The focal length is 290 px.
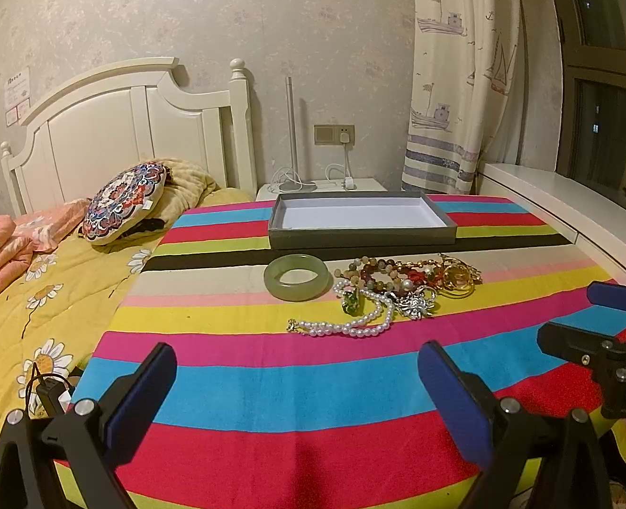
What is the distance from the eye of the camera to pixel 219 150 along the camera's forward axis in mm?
1148

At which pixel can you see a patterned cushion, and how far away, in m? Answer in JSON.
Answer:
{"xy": [128, 200], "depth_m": 0.795}

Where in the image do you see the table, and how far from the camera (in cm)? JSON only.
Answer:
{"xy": [299, 449], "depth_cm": 18.0}

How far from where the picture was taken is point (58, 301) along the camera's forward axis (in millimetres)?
559

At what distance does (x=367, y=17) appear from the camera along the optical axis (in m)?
0.936

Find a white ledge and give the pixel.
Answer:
[582, 216]

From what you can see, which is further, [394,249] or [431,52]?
[431,52]

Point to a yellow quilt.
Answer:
(14,311)

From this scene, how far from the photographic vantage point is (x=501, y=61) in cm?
56.9

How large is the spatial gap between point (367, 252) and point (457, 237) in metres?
0.177

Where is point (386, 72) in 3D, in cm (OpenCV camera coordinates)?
(33.0, -79.4, 107.4)

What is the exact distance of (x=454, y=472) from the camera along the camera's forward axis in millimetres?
149

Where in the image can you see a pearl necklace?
[346,325]

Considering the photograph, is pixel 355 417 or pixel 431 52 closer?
pixel 355 417

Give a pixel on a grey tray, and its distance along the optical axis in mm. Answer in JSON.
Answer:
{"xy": [363, 233], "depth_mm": 423}

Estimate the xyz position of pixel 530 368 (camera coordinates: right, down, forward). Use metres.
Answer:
(0.222, 0.111, 0.218)

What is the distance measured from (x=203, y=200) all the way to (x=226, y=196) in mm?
96

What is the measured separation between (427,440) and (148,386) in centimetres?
19.9

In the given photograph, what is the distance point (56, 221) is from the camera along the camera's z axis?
920 millimetres

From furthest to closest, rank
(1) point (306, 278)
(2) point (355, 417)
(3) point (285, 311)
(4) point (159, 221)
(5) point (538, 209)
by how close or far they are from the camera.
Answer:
(4) point (159, 221), (5) point (538, 209), (1) point (306, 278), (3) point (285, 311), (2) point (355, 417)

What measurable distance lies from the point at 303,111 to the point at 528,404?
4.052 feet

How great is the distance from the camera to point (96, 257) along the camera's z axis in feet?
2.598

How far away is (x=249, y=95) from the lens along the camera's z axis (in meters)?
1.086
